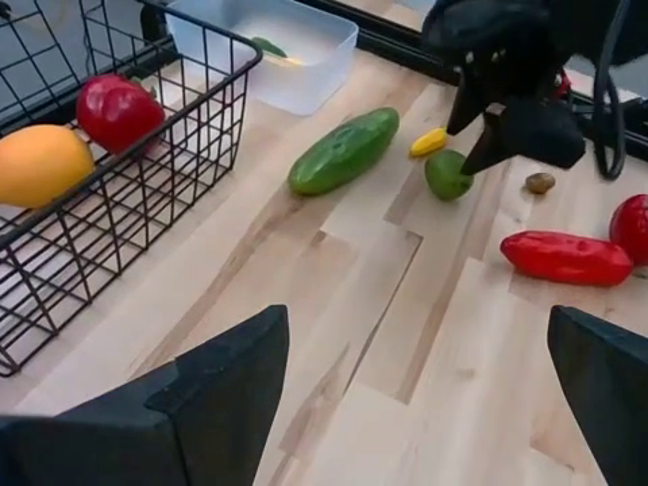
### Reading the scene right to left like a line of text, which comes first, the orange @ (37,161) or the red pepper @ (556,257)?
the red pepper

### If the arm on the image's right takes whichever of the two is further right, which does it take, the red pepper @ (556,257) or the orange @ (37,161)?
the red pepper

